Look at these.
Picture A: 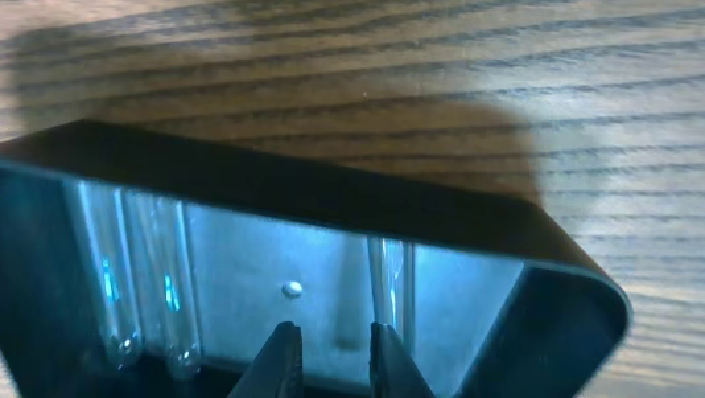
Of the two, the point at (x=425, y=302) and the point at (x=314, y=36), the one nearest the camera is the point at (x=314, y=36).
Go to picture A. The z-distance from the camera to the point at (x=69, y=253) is 156 millimetres.
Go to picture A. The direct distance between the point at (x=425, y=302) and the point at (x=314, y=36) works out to 102 millimetres.
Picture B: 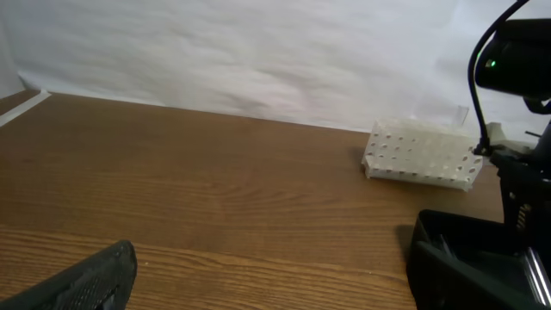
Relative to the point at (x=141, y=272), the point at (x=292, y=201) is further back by 124 millimetres.
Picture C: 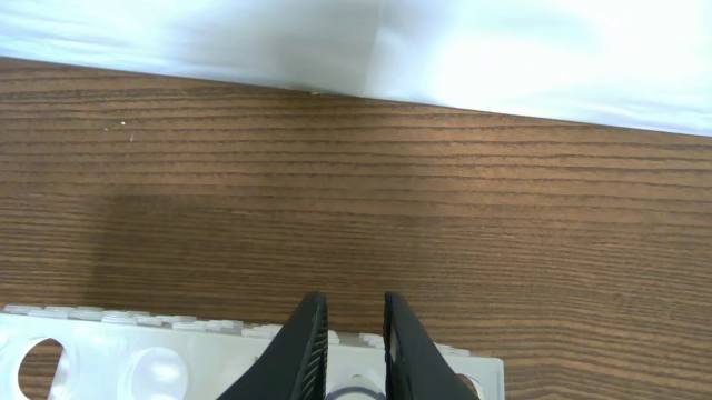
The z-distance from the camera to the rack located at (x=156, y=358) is 101 millimetres.
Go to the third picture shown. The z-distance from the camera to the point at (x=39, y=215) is 203 millimetres.
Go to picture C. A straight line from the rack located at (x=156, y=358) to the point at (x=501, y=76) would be 222 millimetres long.
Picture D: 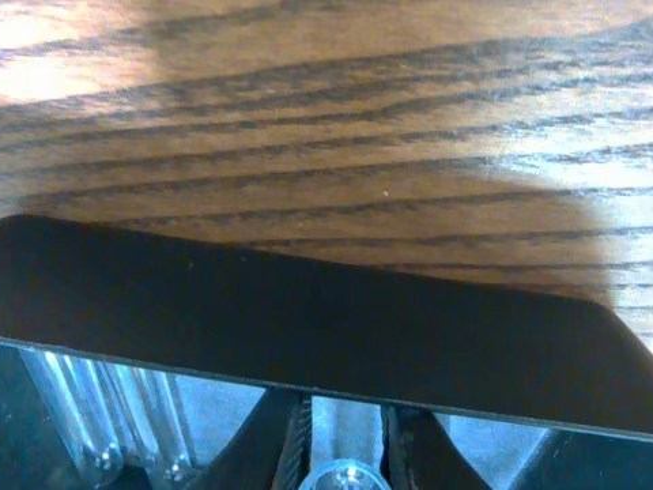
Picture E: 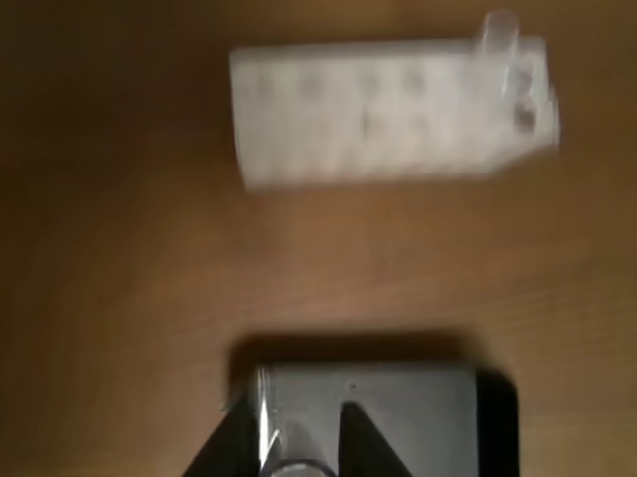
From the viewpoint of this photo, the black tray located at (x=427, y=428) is 343 millimetres away.
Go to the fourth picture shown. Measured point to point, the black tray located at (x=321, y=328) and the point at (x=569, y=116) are 64 millimetres apart.
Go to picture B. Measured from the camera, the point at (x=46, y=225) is 318 millimetres away.
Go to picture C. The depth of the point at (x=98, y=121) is 223 millimetres.
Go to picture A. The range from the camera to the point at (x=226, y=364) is 191 millimetres.
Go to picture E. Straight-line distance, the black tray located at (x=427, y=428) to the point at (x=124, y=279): 238 millimetres.
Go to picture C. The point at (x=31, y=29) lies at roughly 213 millimetres from the camera.
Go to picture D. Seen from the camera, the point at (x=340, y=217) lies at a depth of 104 millimetres.
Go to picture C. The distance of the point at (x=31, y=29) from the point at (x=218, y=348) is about 235 millimetres.
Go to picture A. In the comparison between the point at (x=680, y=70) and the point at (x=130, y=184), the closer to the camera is the point at (x=130, y=184).
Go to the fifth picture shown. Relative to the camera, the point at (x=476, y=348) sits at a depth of 354 millimetres.
